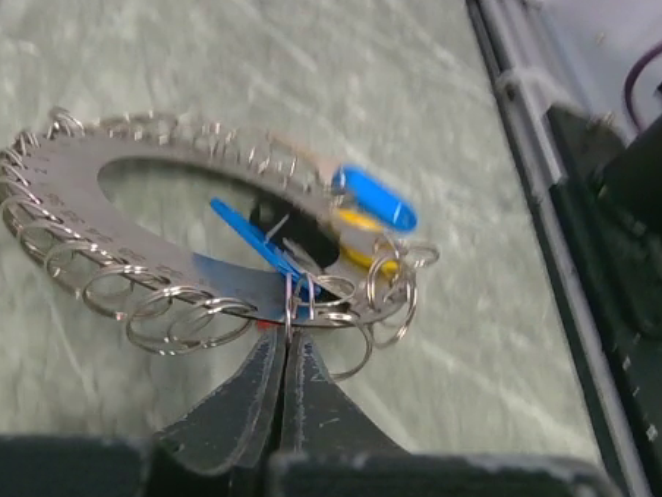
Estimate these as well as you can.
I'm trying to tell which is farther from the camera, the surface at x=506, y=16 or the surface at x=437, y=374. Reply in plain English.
For the surface at x=506, y=16 versus the surface at x=437, y=374, the deeper object is the surface at x=506, y=16.
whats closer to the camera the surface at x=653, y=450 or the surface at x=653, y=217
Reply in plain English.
Of the surface at x=653, y=217 and the surface at x=653, y=450, the one nearer the lens is the surface at x=653, y=450.
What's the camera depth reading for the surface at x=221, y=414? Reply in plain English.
In this image, the depth of the surface at x=221, y=414 is roughly 8.9 centimeters.
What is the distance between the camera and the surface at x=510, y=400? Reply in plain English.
The range from the camera to the surface at x=510, y=400 is 24.9 centimeters.
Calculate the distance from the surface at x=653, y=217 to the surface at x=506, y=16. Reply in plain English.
The distance of the surface at x=653, y=217 from the surface at x=506, y=16 is about 26.8 centimeters.
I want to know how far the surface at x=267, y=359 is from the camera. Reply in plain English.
The distance between the lens and the surface at x=267, y=359 is 11.9 centimeters.
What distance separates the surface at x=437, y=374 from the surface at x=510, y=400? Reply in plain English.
Straight-line distance, the surface at x=437, y=374 to the surface at x=510, y=400: 3.7 centimeters.
